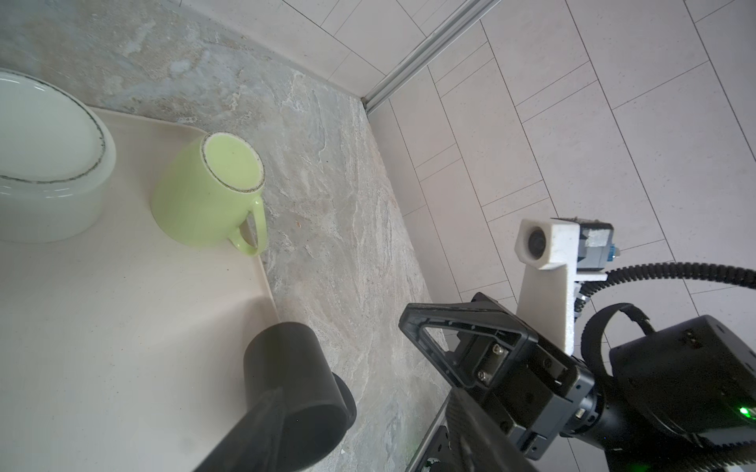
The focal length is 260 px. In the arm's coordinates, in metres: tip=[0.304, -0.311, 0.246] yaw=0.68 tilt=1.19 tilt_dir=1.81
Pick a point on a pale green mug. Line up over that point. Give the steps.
Pale green mug: at (208, 189)
Spot straight below the gripper: (164, 416)
Error right in the image ≈ -0.043 m, after correcting for the viewing angle (in raw pixels, the point is right of the landing spot)
Error up in the image ≈ 0.153 m
Image right, in the arm's axes = (cos(yaw), sin(yaw)) = (cos(0.68), sin(0.68)) = (0.778, 0.629)
Image up, in the arm's axes = (-sin(yaw), cos(yaw)) = (-0.629, 0.778)
Move = error right * image right + error up * image up = -0.043 * (0.778, 0.629) + 0.153 * (-0.629, 0.778) = (-0.130, 0.092) m
Target = tip + move = (0.304, -0.311) + (-0.130, 0.092) = (0.174, -0.219) m
Distance to move = sqrt((-0.130)^2 + 0.092^2) = 0.159 m
Lined up already (within 0.02 m)? 0.159 >= 0.02, so no
